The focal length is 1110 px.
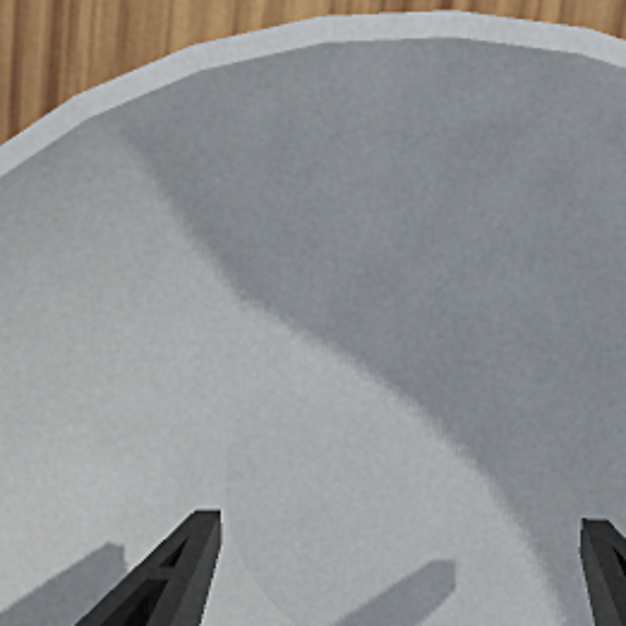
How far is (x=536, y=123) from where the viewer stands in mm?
153

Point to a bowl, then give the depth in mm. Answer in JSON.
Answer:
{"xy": [432, 459], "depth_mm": 197}

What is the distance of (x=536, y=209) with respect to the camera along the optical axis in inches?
6.77

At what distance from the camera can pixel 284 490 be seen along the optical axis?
20.2 centimetres

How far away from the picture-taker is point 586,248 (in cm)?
17.5

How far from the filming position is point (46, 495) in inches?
7.61

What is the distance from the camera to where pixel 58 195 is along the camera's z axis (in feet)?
0.504

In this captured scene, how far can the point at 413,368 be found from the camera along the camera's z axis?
19.1 centimetres

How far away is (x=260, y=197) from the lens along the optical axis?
0.172m
